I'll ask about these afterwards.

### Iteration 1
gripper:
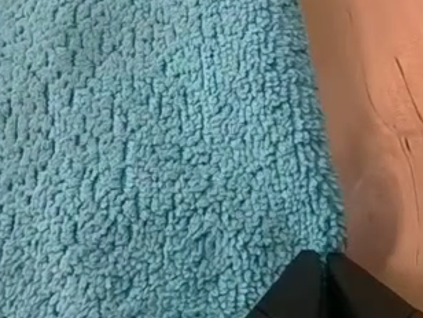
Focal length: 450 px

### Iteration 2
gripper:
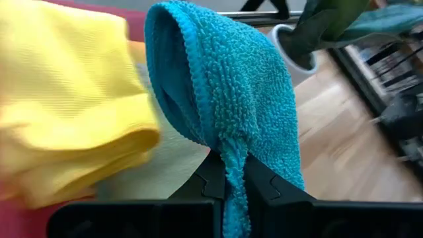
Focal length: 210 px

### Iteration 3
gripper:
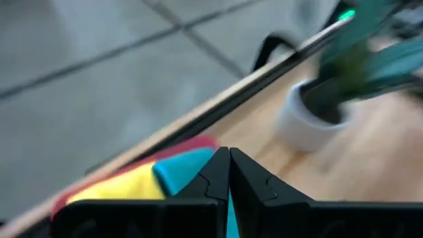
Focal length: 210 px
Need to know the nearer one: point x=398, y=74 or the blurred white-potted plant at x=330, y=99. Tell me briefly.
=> Point x=398, y=74 is nearer the lens.
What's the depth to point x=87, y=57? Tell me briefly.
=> The depth is 1.473 metres.
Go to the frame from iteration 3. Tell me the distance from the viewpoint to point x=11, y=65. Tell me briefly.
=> 1.332 metres from the camera.
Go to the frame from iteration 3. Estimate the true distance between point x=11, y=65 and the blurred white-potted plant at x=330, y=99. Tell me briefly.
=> roughly 1.795 metres
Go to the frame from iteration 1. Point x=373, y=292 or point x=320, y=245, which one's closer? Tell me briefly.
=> Pretty sure it's point x=373, y=292.
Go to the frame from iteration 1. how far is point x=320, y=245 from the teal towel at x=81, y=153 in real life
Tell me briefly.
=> That's roughly 0.070 metres.
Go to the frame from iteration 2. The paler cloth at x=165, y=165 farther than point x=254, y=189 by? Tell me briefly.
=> Approximately 0.151 metres.
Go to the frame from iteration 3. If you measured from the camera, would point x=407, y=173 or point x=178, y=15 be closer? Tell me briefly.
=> It's point x=407, y=173.
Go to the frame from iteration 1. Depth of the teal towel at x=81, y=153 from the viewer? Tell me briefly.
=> The teal towel at x=81, y=153 sits about 0.130 metres away.
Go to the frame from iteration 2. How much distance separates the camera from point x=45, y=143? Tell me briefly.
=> 0.140 metres, roughly.
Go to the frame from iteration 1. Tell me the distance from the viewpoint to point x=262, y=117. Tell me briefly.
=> Its depth is about 0.116 metres.
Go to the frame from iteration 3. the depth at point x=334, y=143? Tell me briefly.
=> Depth: 0.367 metres.
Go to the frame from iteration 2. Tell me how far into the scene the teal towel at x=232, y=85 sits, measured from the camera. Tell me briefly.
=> Somewhere near 0.088 metres.
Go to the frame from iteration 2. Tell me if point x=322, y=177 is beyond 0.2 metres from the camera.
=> yep
